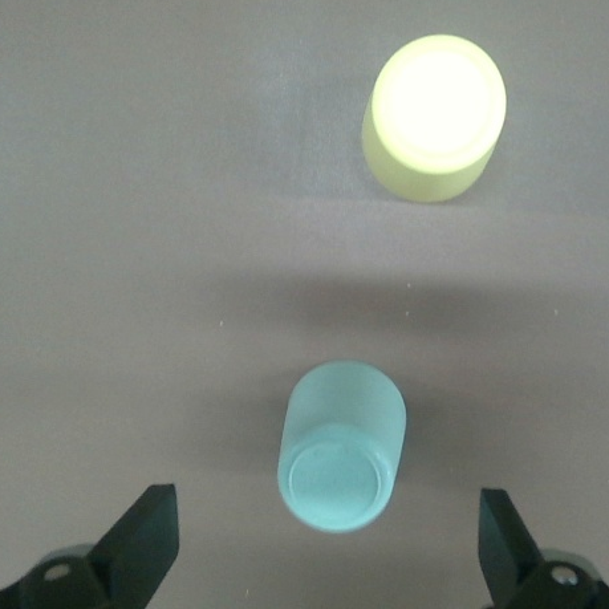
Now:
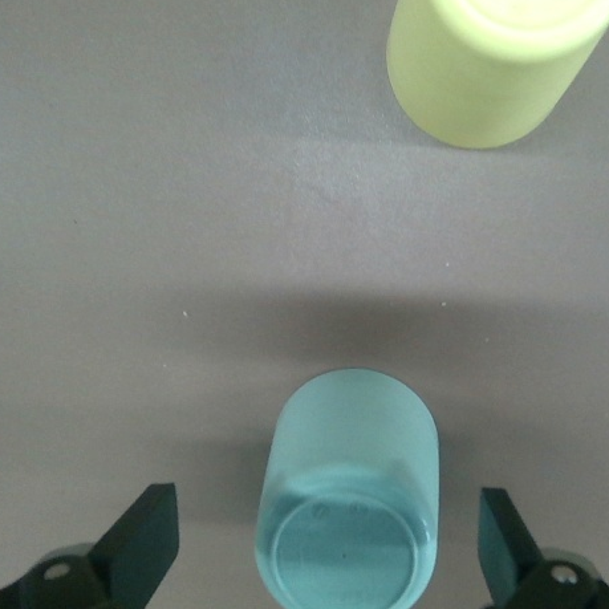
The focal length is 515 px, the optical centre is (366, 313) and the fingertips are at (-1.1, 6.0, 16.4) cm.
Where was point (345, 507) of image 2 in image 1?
[335, 451]
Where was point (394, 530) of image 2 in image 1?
[366, 465]
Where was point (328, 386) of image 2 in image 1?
[328, 373]
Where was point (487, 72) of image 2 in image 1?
[419, 175]
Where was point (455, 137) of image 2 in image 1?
[411, 196]
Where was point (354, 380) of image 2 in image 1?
[348, 369]
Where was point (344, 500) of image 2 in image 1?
[334, 446]
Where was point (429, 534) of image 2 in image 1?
[388, 468]
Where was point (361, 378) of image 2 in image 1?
[353, 369]
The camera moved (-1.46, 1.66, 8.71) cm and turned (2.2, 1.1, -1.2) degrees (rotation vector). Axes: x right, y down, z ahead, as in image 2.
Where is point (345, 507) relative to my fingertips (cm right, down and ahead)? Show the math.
Match in image 1: (335, 451)
Lens distortion: small
With the camera's turn undone = (335, 451) rotated by (-2.2, -1.1, 1.2) degrees = (322, 472)
Shift in y = 472 − 507 = -35 px
Pixels from centre = 472 − 313 = 159 px
Depth = (focal length × move down − pixels from centre × move ahead) ÷ shift = (515 × 1.66 − 159 × 8.71) ÷ (-35) = (854.9 − 1384.89) ÷ (-35) = -529.99 ÷ (-35) = 15.1 cm
Right of the camera = (x − centre x) × depth ÷ focal length = (345 − 366) × 15.1 ÷ 515 = -0.6 cm
Down from the camera = (y − centre y) × depth ÷ focal length = (507 − 313) × 15.1 ÷ 515 = 5.7 cm
From the fingertips = (right, down, depth) − fingertips = (-0.6, 5.7, 15.1) − (-1.1, 6.0, 16.4) = (0.5, -0.3, -1.3) cm
If I closed now, would that point be between the fingertips? yes
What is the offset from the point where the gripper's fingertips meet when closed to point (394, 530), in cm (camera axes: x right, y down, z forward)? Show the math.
Match in image 1: (366, 465)
Lens distortion: small
With the camera's turn undone = (366, 465) rotated by (-2.2, -1.1, 1.2) degrees = (353, 487)
Shift in y = 487 − 530 = -43 px
Pixels from centre = 487 − 313 = 174 px
Depth = (focal length × move down − pixels from centre × move ahead) ÷ shift = (515 × 1.66 − 174 × 8.71) ÷ (-43) = (854.9 − 1515.54) ÷ (-43) = -660.64 ÷ (-43) = 15.4 cm
Right of the camera = (x − centre x) × depth ÷ focal length = (394 − 366) × 15.4 ÷ 515 = 0.8 cm
Down from the camera = (y − centre y) × depth ÷ focal length = (530 − 313) × 15.4 ÷ 515 = 6.5 cm
From the fingertips = (right, down, depth) − fingertips = (0.8, 6.5, 15.4) − (-1.1, 6.0, 16.4) = (1.9, 0.5, -1.0) cm
If I closed now, would that point be between the fingertips? yes
